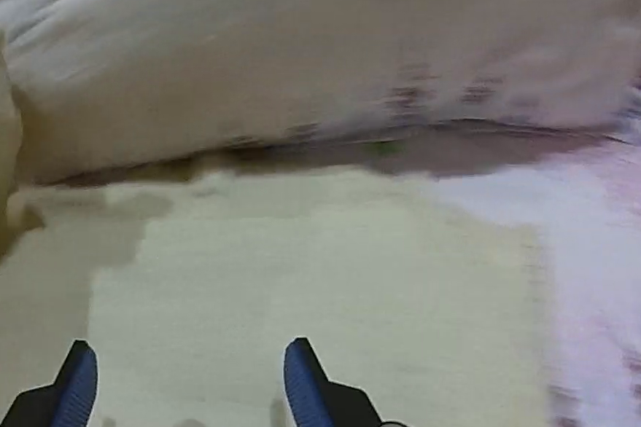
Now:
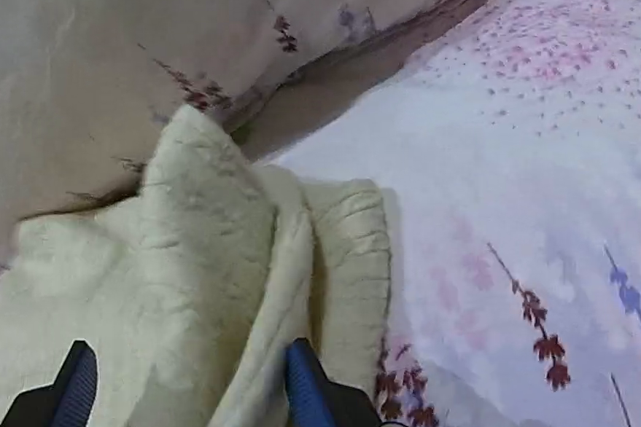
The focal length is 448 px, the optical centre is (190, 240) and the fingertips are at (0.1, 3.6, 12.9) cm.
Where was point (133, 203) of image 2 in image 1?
[295, 172]
